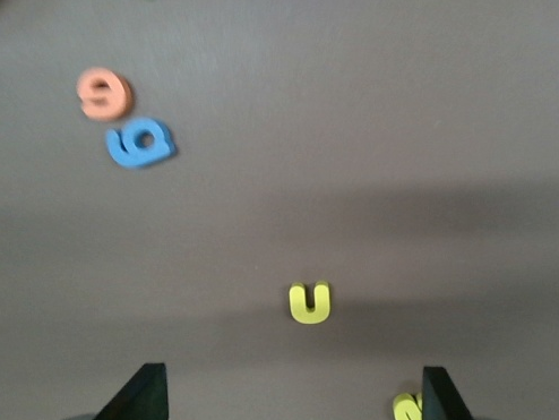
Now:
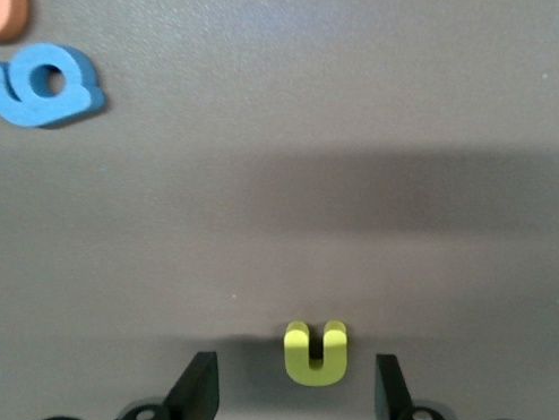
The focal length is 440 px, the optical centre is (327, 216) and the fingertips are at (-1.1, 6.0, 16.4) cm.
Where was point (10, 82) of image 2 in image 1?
[122, 141]
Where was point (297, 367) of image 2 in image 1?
[297, 311]
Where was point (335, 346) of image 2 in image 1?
[322, 296]
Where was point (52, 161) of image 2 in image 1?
[142, 187]
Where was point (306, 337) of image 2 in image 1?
[303, 291]
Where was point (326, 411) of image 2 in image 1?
[318, 343]
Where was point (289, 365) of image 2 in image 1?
[293, 310]
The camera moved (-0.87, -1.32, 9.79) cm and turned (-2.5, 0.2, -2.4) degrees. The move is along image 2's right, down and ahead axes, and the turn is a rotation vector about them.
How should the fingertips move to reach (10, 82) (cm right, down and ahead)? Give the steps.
In image 1: (122, 141)
Lens distortion: small
Corrected for the turn = (122, 141) rotated by (2.5, -0.2, 2.4) degrees = (122, 112)
Disparity in x = 122 - 10 = 112 px
Pixels from centre = 122 - 327 = -205 px
Depth = (focal length * move right - pixels from centre * move ahead) / disparity = (440 * (-0.87) - (-205) * 9.79) / 112 = (-382.8 - (-2006.95)) / 112 = 1624.15 / 112 = 14.5 cm
Right of the camera: about -10.6 cm
Down from the camera: about -4.5 cm
Offset = (right, down, depth) - fingertips = (-10.6, -4.5, 14.5) - (-1.1, 6.0, 16.4) = (-9.5, -10.5, -1.9) cm
Between the fingers? no
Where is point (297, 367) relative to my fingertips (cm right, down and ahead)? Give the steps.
In image 1: (297, 311)
Lens distortion: small
Corrected for the turn = (297, 311) rotated by (2.5, -0.2, 2.4) degrees = (292, 290)
Disparity in y = 290 - 367 = -77 px
Pixels from centre = 290 - 216 = 74 px
Depth = (focal length * move down - pixels from centre * move ahead) / disparity = (440 * (-1.32) - 74 * 9.79) / (-77) = (-580.8 - 724.46) / (-77) = -1305.26 / (-77) = 17.0 cm
Right of the camera = (x - centre x) * depth / focal length = (297 - 327) * 17.0 / 440 = -1.2 cm
Down from the camera = (y - centre y) * depth / focal length = (367 - 216) * 17.0 / 440 = 5.8 cm
Offset = (right, down, depth) - fingertips = (-1.2, 5.8, 17.0) - (-1.1, 6.0, 16.4) = (-0.1, -0.2, 0.6) cm
Between the fingers? maybe
